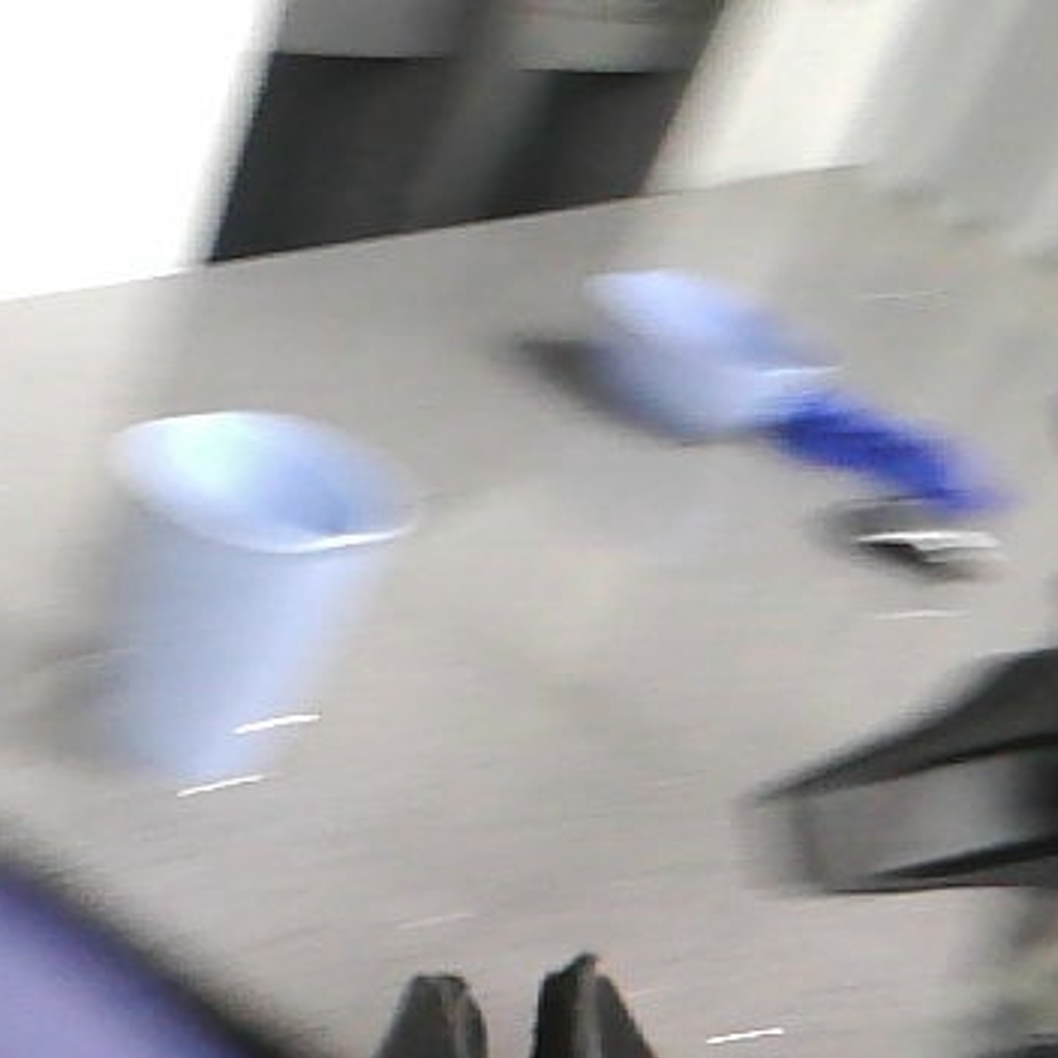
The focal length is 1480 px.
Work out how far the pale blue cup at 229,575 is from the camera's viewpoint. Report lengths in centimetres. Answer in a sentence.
The camera sees the pale blue cup at 229,575 at a depth of 46.4 centimetres.

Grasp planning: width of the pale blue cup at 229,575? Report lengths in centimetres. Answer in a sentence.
The pale blue cup at 229,575 is roughly 8.3 centimetres across.

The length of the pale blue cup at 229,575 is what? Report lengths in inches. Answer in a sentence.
The longest visible dimension of the pale blue cup at 229,575 is 5.0 inches.

